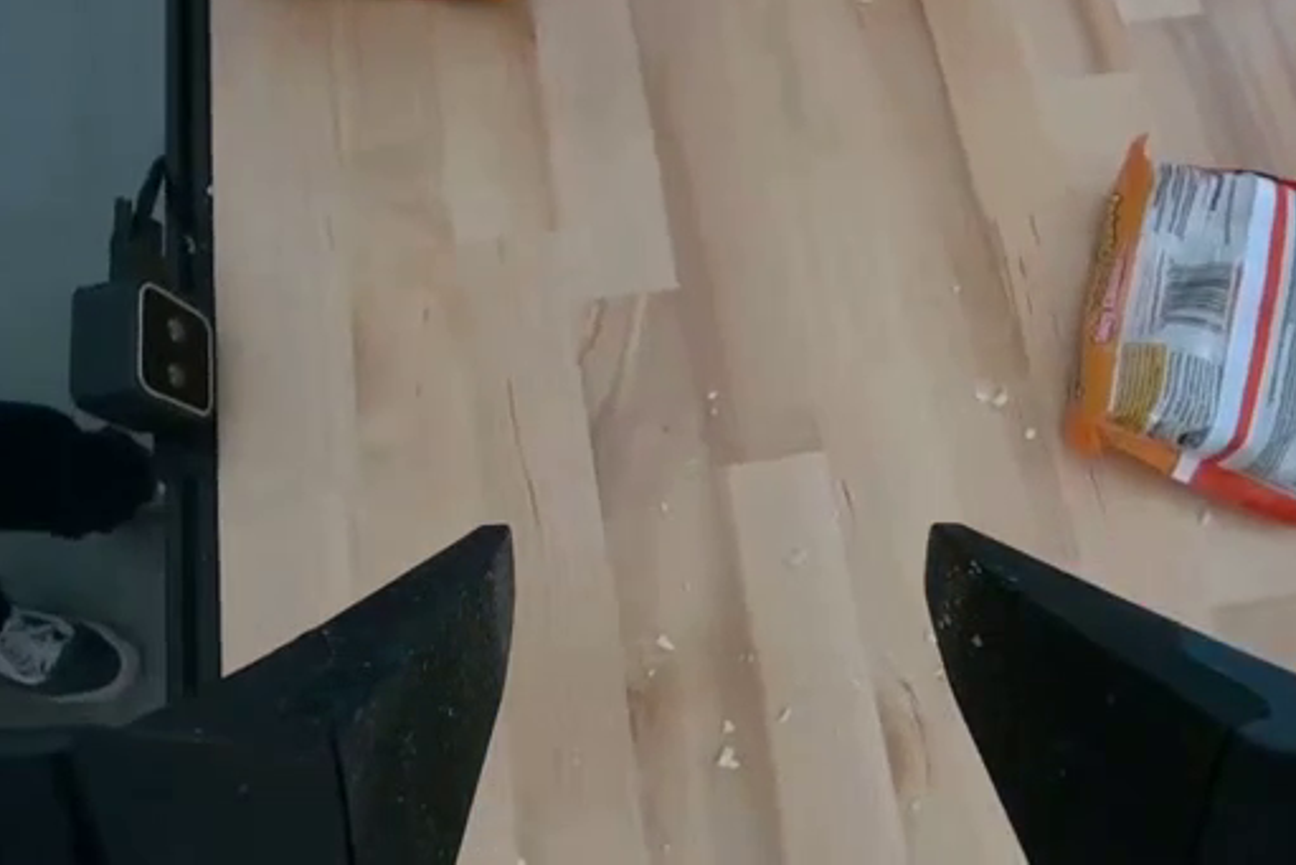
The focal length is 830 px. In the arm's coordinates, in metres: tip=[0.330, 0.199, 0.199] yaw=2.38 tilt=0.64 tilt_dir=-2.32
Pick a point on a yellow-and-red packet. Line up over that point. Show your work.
Yellow-and-red packet: pixel (1249, 260)
Where the gripper would land: (686, 617)
Error right in the image ≈ 0.220 m
Error up in the image ≈ 0.134 m
Image right, in the arm's axes = (cos(yaw), sin(yaw)) = (cos(2.38), sin(2.38)) = (-0.724, 0.690)
Image up, in the arm's axes = (-sin(yaw), cos(yaw)) = (-0.690, -0.724)
Move = error right × image right + error up × image up = 0.220 × (-0.724, 0.690) + 0.134 × (-0.690, -0.724) = (-0.252, 0.055) m
Goal = tip + move = (0.330, 0.199) + (-0.252, 0.055) = (0.078, 0.254) m
Length of the move = √((-0.252)² + 0.055²) = 0.258 m
Lined up before moving (within 0.02 m)? 0.258 ≥ 0.02, so no
